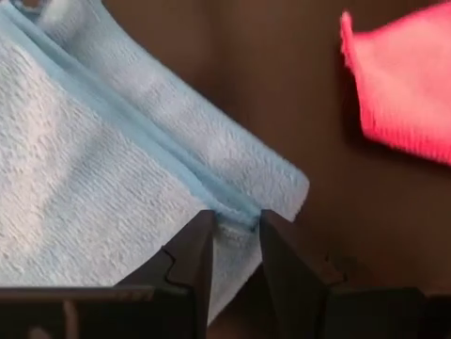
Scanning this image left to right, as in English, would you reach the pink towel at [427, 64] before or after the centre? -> After
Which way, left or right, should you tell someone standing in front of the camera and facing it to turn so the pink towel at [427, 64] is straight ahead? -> Left
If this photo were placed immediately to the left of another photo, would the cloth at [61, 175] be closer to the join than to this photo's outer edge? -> No
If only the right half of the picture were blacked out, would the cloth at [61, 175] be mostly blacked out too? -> No
